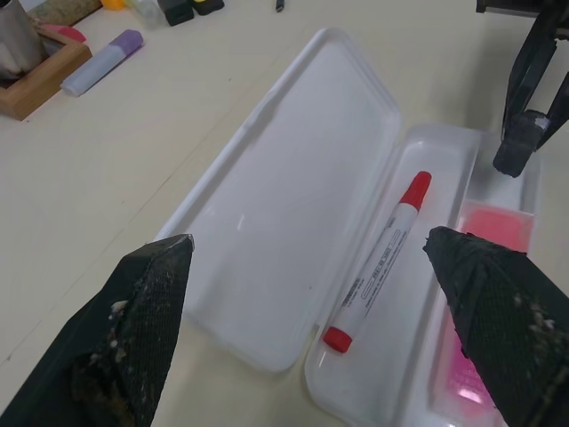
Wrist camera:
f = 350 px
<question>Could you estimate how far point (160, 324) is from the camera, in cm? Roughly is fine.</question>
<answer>It's 8 cm away.</answer>
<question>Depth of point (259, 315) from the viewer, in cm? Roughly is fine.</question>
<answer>That's 17 cm.</answer>
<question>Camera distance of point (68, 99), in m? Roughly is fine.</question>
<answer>Depth: 0.39 m.</answer>
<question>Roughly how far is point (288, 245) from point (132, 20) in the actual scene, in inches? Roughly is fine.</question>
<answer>Estimated: 18 in.</answer>
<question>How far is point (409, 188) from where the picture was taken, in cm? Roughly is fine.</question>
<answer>Approximately 23 cm.</answer>
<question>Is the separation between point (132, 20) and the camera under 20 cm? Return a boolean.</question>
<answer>False</answer>
